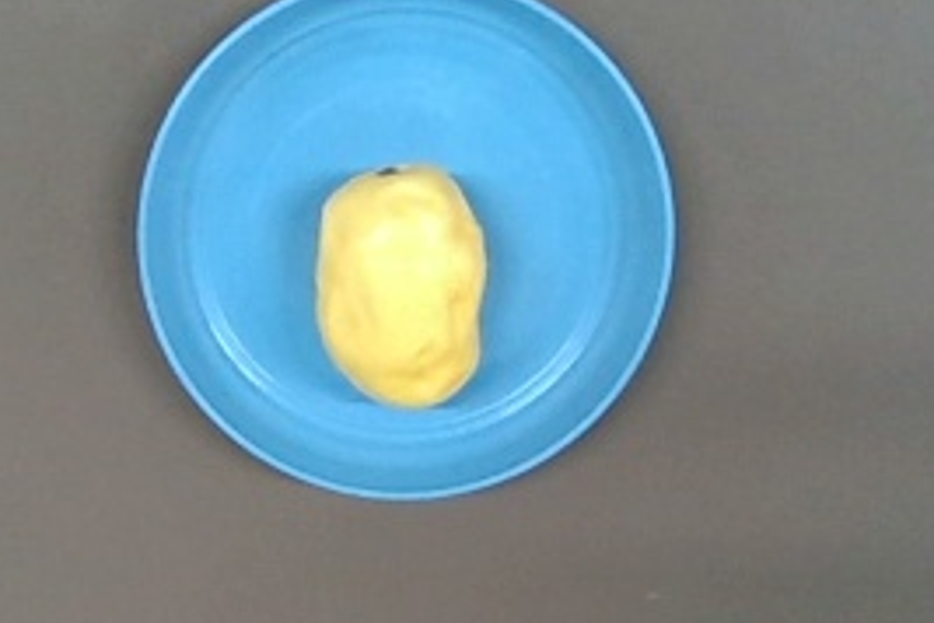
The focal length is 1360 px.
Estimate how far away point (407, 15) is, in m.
0.49
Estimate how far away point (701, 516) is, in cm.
55.1
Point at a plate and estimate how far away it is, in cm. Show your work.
Position in the image: (397, 64)
Edges: (169, 114), (644, 352)
Size in pixels = √((644 - 169)² + (352 - 114)²) = 531 px
Actual size ≈ 20.0 cm
Depth = focal length × actual size / size in pixels = 1360 × 20.0 / 531 = 51.2 cm
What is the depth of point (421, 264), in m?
0.47
